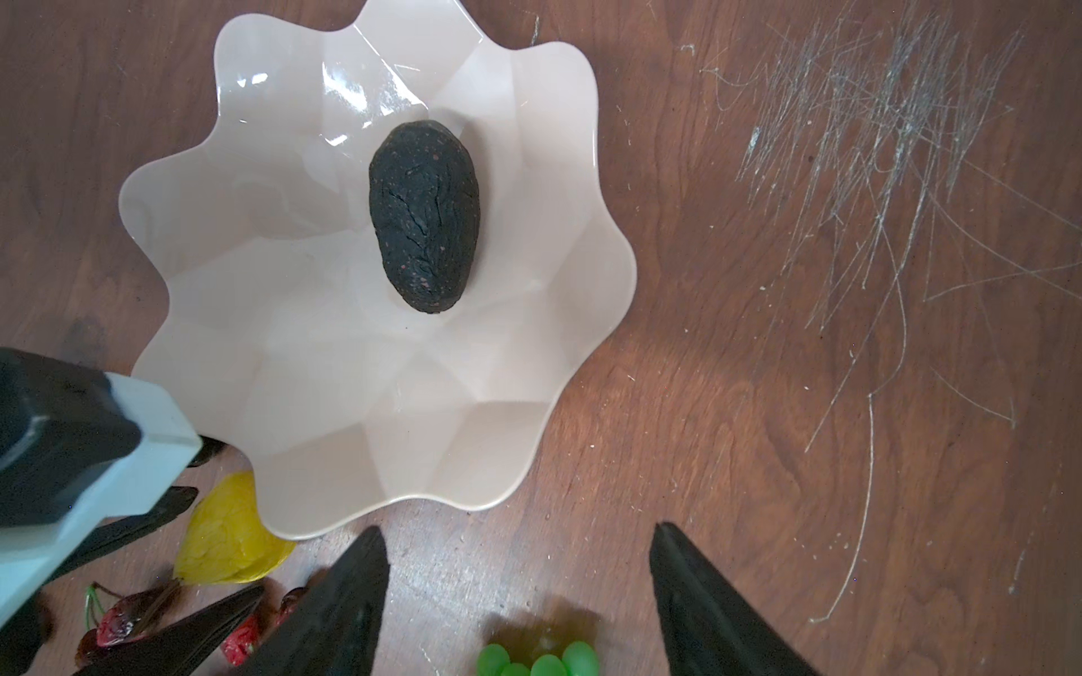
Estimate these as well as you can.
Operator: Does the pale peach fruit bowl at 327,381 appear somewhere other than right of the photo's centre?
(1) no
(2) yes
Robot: (2) yes
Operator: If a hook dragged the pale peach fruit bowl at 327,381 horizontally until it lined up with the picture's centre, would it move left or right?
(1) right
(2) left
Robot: (1) right
